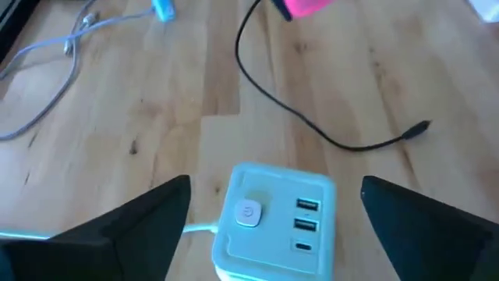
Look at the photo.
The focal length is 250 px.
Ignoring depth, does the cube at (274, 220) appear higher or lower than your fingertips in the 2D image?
lower
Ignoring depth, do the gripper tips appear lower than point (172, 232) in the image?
no
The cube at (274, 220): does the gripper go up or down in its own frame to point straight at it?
down
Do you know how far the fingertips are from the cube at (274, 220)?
4.8 centimeters
